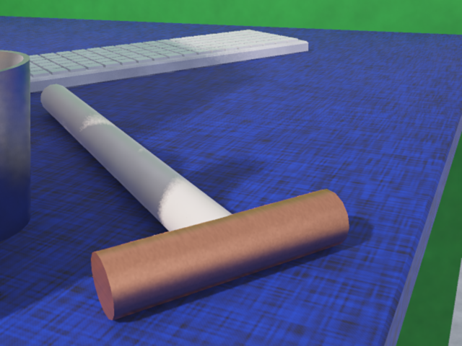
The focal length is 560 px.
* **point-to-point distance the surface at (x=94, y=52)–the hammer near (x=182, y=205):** 46.8 centimeters
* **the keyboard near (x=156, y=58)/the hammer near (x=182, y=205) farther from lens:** The keyboard
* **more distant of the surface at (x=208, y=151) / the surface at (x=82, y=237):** The surface at (x=208, y=151)
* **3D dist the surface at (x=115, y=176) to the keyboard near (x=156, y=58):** 32.8 centimeters
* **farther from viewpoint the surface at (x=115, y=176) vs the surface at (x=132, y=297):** The surface at (x=115, y=176)
